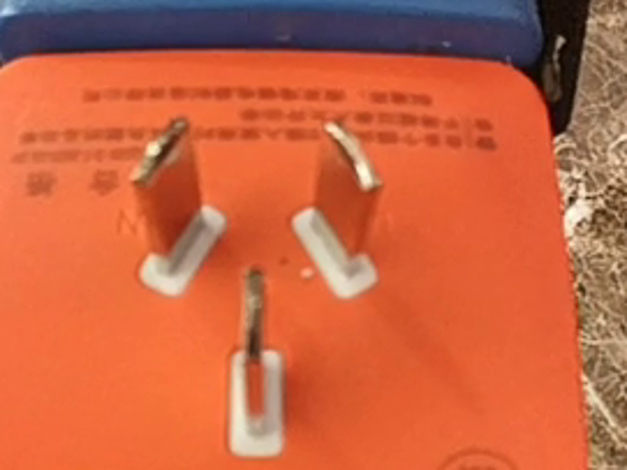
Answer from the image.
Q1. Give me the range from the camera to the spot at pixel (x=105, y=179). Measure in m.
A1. 0.073 metres

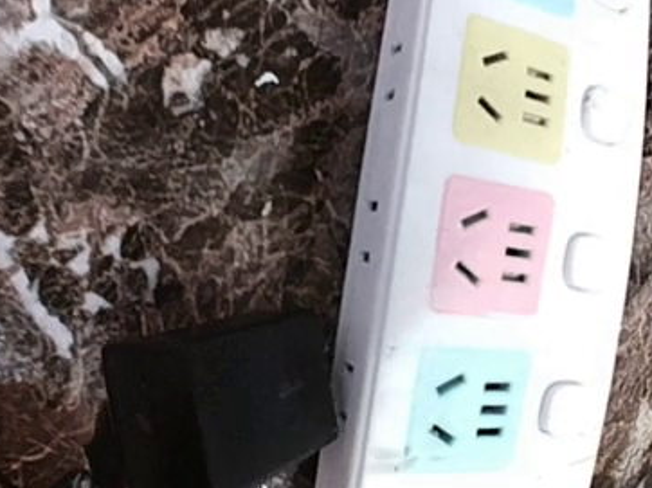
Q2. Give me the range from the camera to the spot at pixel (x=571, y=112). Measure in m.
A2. 0.156 metres

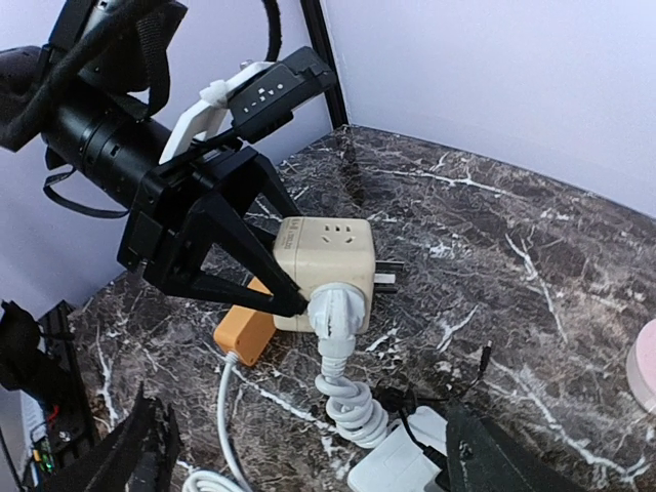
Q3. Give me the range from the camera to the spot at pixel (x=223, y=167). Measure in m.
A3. 0.189 metres

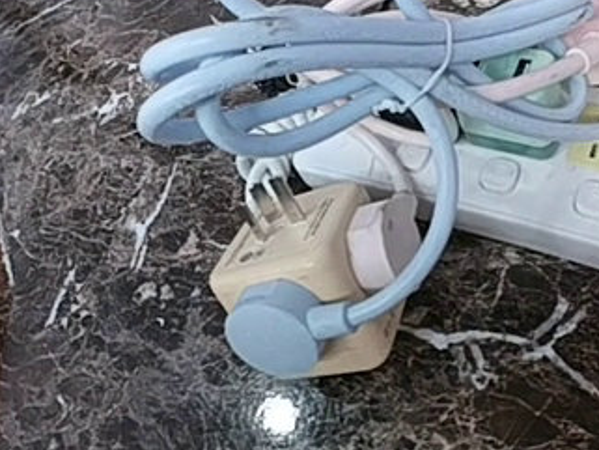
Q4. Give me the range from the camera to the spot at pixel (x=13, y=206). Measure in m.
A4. 0.446 metres

